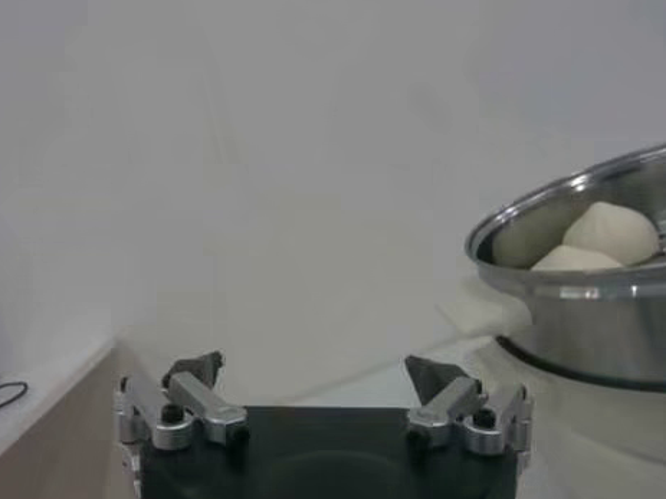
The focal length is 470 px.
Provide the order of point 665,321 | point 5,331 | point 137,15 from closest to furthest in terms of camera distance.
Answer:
point 665,321 → point 137,15 → point 5,331

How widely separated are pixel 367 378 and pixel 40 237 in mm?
544

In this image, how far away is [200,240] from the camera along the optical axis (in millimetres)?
699

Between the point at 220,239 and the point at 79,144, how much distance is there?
0.251 metres

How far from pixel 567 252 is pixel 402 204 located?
1.081 ft

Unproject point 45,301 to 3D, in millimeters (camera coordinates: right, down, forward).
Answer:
(-453, 81, 710)

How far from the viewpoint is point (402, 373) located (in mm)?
700

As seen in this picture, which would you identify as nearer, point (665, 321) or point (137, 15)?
point (665, 321)

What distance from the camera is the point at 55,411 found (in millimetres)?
736

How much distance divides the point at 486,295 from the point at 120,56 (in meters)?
0.597

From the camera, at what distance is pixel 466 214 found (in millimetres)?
697

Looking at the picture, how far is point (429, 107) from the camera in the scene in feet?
2.192

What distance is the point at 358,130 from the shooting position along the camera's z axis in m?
0.674

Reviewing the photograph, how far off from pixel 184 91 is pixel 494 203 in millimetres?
471

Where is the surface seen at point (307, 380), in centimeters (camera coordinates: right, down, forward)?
(-4.2, 20.4, 73.9)

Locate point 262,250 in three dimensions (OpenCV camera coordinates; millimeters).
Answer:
(-106, 2, 703)

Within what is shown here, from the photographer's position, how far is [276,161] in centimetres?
68.0

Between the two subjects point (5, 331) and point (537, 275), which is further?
point (5, 331)

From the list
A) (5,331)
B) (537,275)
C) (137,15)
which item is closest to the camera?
(537,275)

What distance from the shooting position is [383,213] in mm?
696

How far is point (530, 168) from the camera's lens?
26.89 inches

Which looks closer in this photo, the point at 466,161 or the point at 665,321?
the point at 665,321

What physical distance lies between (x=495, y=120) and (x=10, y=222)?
73.2cm
